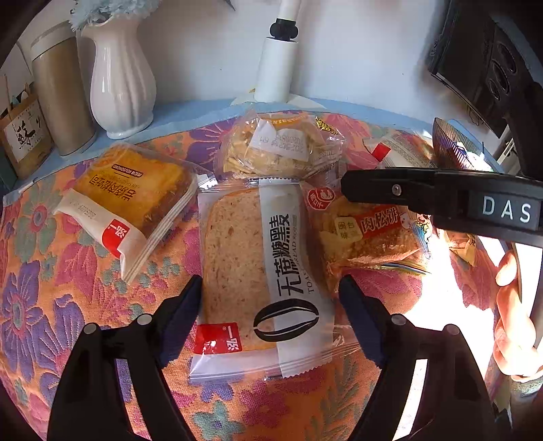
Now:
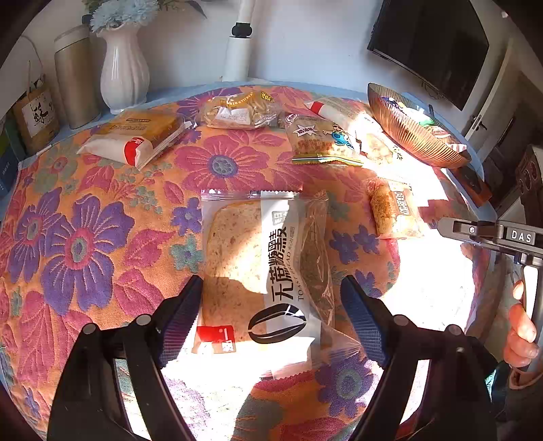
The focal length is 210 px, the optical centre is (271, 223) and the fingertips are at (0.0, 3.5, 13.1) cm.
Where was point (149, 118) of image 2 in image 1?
[141, 169]
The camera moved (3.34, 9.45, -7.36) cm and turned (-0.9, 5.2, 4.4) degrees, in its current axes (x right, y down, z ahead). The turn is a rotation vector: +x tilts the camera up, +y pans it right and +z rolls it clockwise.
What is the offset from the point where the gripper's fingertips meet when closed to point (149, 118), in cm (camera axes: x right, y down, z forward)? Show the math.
Match in image 1: (141, 169)
Lens distortion: too large to triangulate
Depth ≈ 20.5 cm
Right of the camera ≈ -15.3 cm
Down from the camera ≈ -13.1 cm
From the fingertips = (right, down, depth) − fingertips = (-15.3, -13.1, 20.5) − (0.0, 3.5, 13.1) = (-15.3, -16.6, 7.4) cm
Between the fingers? no
